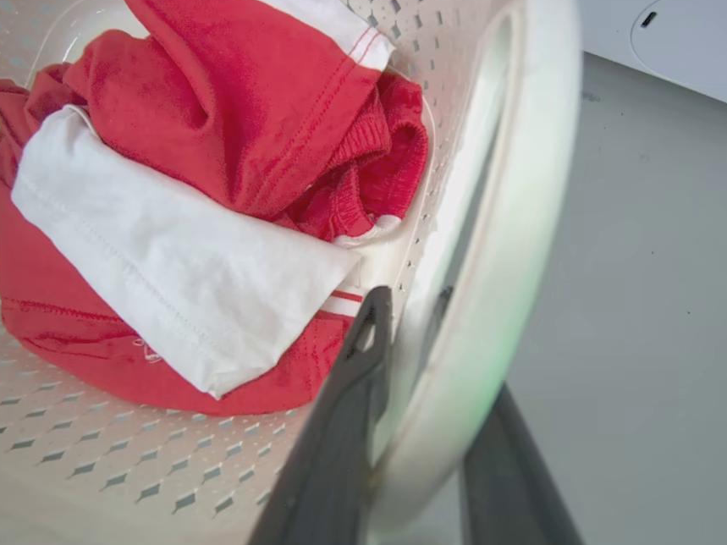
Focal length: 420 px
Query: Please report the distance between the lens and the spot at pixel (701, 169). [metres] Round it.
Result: Close to 0.38 m.
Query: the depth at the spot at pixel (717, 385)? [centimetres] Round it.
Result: Roughly 36 cm from the viewpoint.
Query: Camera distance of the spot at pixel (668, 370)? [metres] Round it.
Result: Estimated at 0.37 m.
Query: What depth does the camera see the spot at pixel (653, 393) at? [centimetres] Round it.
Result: It's about 37 cm away.
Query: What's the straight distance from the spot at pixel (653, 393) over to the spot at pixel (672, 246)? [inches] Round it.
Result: My estimate is 6 in.
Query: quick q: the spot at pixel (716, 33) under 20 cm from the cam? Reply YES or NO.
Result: NO.
